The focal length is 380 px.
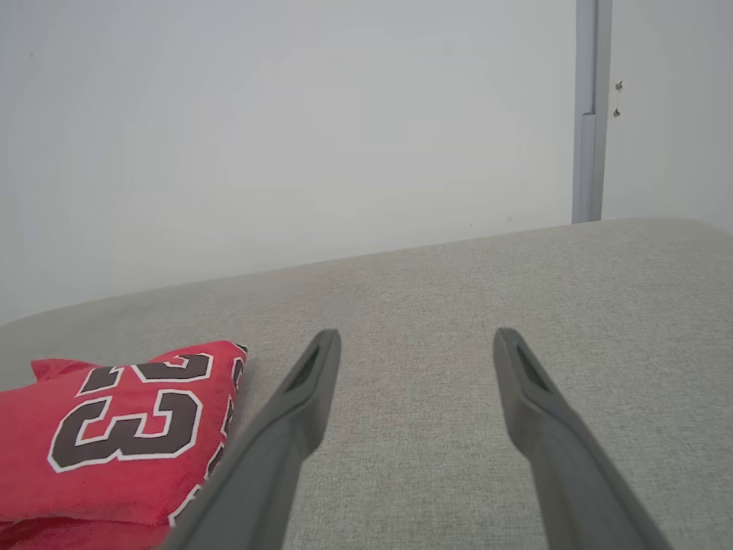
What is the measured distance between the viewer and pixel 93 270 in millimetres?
713

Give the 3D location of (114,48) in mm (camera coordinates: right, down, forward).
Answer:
(-341, -308, 530)

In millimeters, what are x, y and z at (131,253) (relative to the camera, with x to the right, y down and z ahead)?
(-405, -36, 689)

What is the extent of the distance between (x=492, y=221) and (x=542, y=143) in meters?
0.138

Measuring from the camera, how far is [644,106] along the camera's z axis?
50.8cm

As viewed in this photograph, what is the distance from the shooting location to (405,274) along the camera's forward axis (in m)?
0.368

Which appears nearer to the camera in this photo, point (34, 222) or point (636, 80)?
point (636, 80)

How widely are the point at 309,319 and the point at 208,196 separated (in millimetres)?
388

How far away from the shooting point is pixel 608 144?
1.769 feet

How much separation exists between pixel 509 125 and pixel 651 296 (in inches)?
14.07

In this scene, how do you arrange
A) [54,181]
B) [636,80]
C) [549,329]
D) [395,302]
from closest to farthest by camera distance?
[549,329], [395,302], [636,80], [54,181]

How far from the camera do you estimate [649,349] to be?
0.223 m

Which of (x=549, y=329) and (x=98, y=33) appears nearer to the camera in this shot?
(x=549, y=329)

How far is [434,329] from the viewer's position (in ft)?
0.947

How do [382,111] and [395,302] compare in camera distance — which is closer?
[395,302]

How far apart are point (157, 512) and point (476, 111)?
0.552 m

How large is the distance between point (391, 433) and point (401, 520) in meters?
0.049

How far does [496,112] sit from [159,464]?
21.56 inches

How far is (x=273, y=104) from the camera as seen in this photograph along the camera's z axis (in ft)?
1.804

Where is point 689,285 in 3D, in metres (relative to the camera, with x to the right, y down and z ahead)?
(0.250, 0.008, 0.263)

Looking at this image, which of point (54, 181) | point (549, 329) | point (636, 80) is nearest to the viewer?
point (549, 329)

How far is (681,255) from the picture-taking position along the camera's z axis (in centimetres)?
29.5

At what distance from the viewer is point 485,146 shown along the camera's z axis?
548 mm
